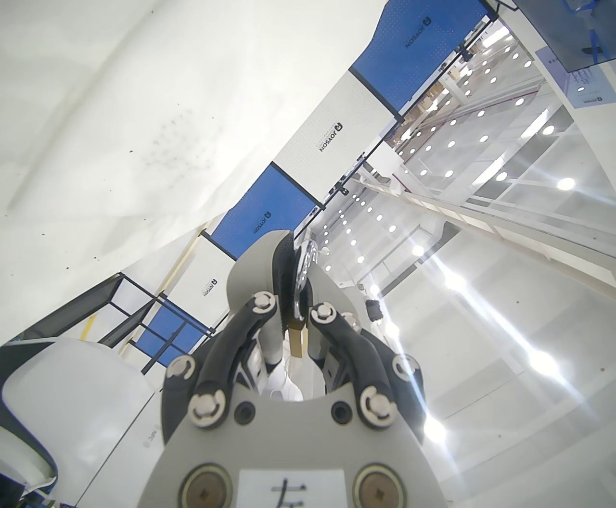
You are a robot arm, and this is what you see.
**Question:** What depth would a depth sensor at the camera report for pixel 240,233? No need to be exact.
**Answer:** around 3.5 metres

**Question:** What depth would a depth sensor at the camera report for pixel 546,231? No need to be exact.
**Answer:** around 5.7 metres

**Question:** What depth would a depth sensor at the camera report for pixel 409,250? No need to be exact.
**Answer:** around 9.2 metres

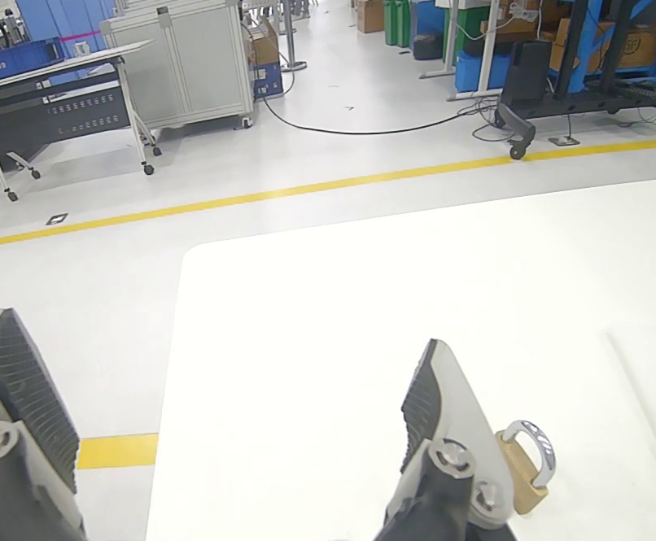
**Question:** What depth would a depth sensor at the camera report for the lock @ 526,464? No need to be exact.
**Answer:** around 0.3 metres

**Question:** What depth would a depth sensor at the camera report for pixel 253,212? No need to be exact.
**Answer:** around 2.1 metres

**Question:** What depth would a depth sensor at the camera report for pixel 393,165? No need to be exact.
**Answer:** around 2.4 metres

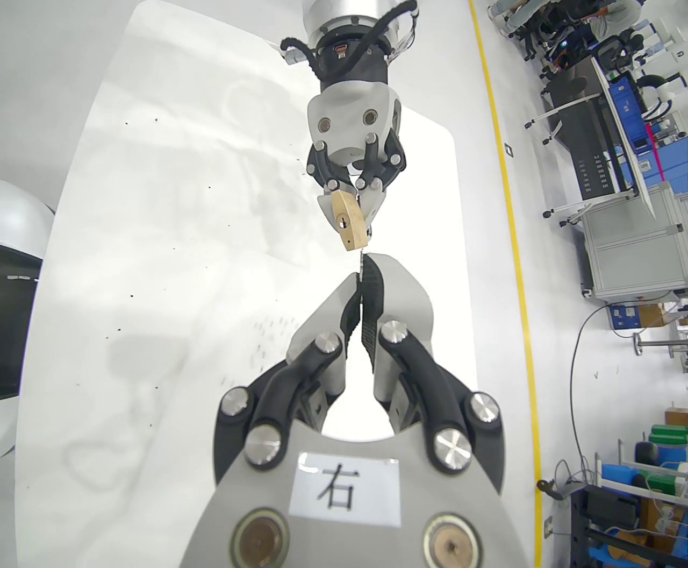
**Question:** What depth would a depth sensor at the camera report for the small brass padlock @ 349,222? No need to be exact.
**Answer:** around 0.2 metres

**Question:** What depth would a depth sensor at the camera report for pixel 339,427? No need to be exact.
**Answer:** around 0.3 metres

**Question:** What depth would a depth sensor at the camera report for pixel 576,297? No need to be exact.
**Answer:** around 2.4 metres

